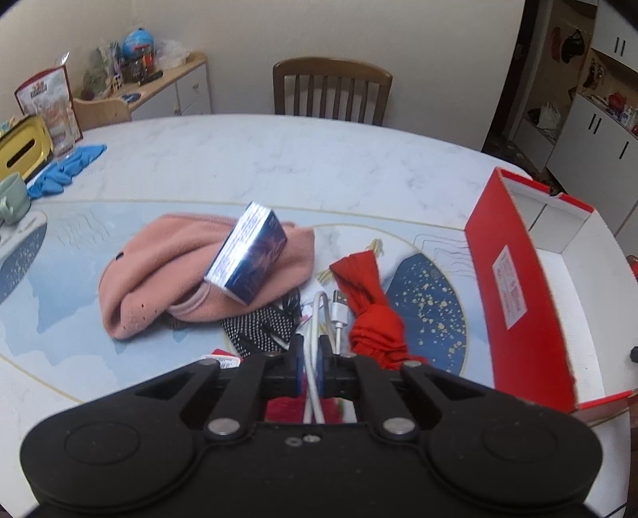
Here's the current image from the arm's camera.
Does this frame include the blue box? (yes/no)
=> yes
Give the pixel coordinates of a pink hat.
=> <167, 271>
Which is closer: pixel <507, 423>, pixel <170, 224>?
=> pixel <507, 423>
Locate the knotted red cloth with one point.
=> <375, 318>
